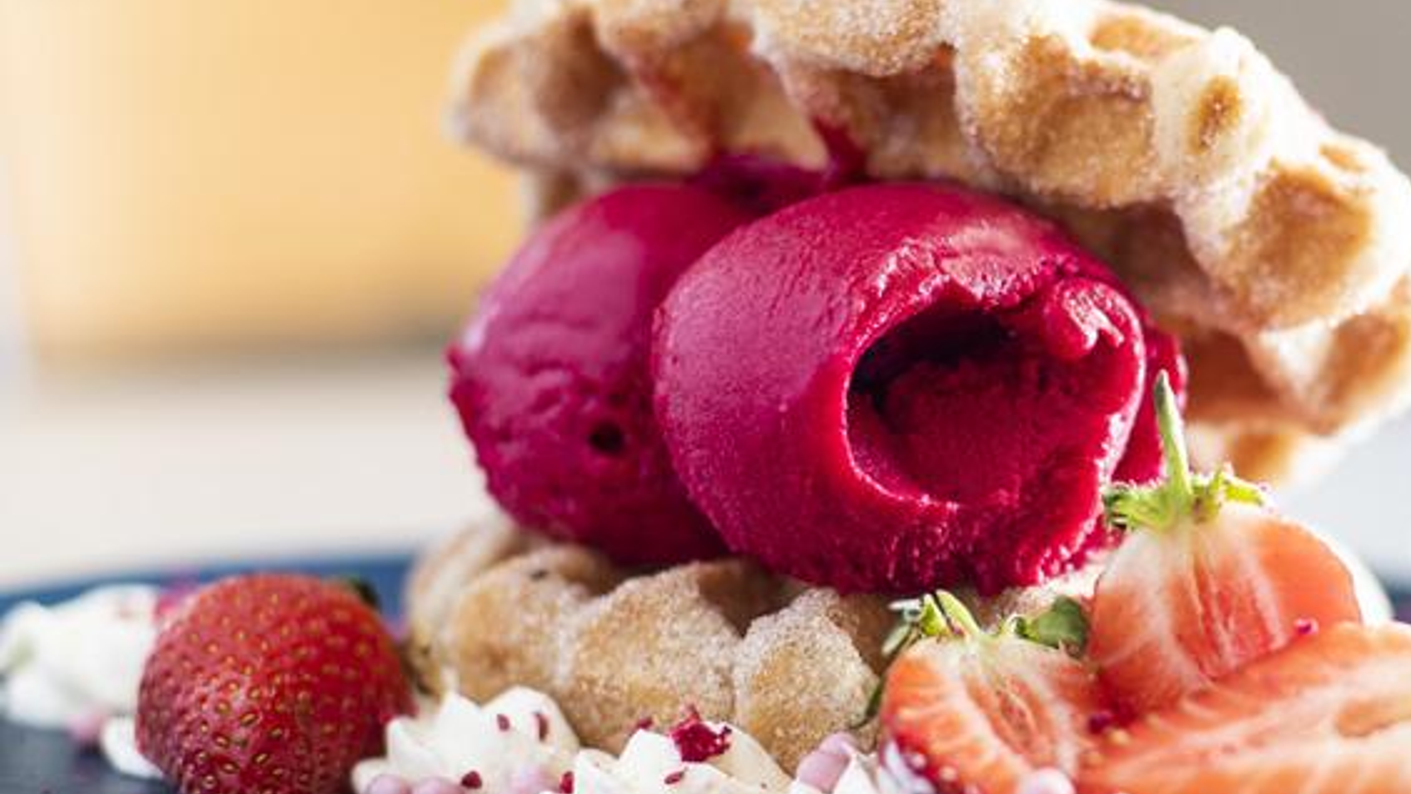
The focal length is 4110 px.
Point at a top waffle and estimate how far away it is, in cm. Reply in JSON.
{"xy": [977, 111], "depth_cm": 42.5}
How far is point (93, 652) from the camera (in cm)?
46.5
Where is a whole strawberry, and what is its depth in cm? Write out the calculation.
Location: (268, 695)
Edges: (153, 762), (385, 627)
Size in pixels = √((385 - 153)² + (762 - 627)²) = 268 px
Physical size ≈ 2.8 cm
Distance from the camera = focal length · physical size / size in pixels = 4110 · 2.8 / 268 = 42.9 cm
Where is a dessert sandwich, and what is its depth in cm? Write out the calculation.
Location: (870, 300)
Edges: (420, 570), (1312, 113)
Size in pixels = √((1312 - 420)² + (570 - 113)²) = 1002 px
Physical size ≈ 10.5 cm
Distance from the camera = focal length · physical size / size in pixels = 4110 · 10.5 / 1002 = 43.1 cm
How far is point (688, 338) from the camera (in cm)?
43.0
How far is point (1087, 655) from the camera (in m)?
0.39
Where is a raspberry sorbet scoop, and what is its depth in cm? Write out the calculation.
Location: (900, 388)
Edges: (655, 373), (1135, 403)
Size in pixels = √((1135 - 655)² + (403 - 373)²) = 481 px
Physical size ≈ 5.0 cm
Distance from the camera = focal length · physical size / size in pixels = 4110 · 5.0 / 481 = 42.7 cm
